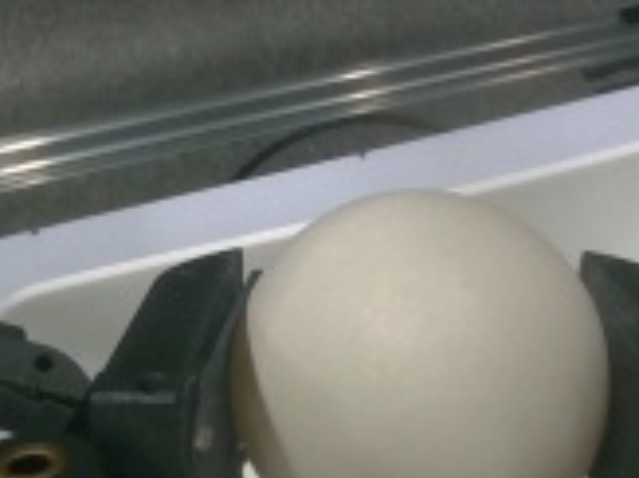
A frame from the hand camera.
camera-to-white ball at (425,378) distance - 8 cm.
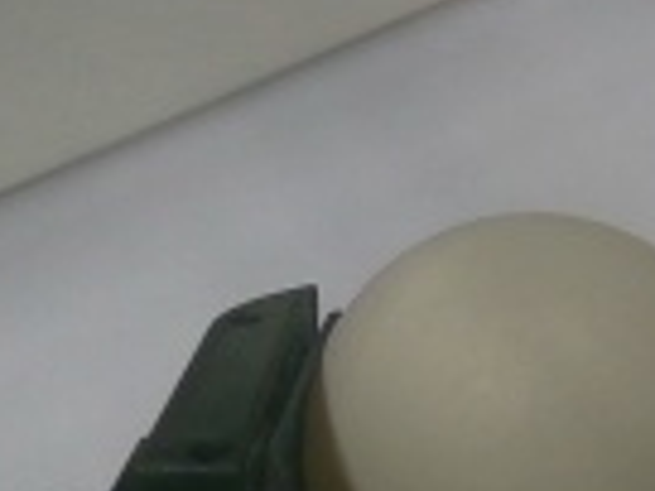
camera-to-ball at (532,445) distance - 8 cm.
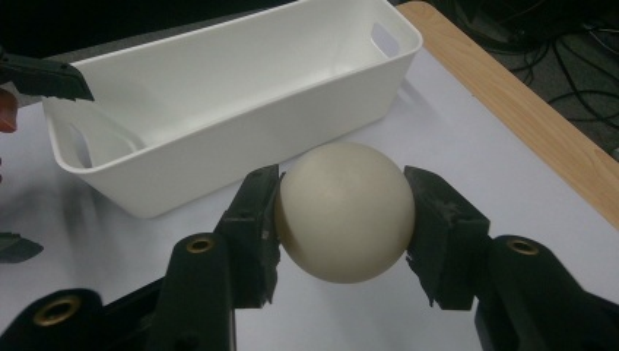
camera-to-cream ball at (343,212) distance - 8 cm.
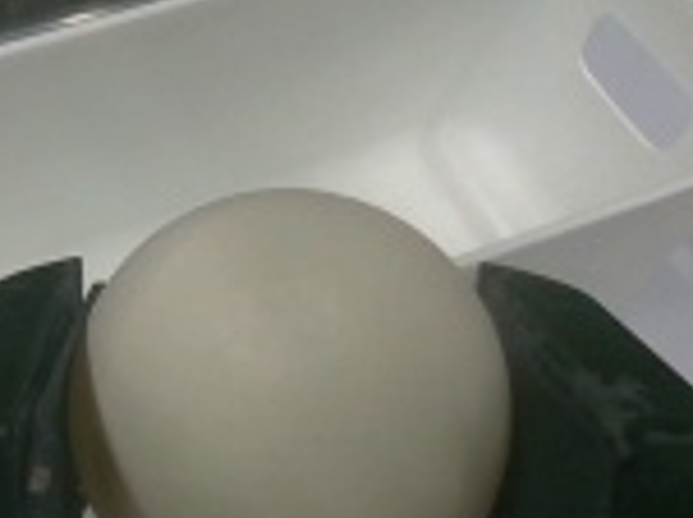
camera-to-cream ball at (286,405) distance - 8 cm.
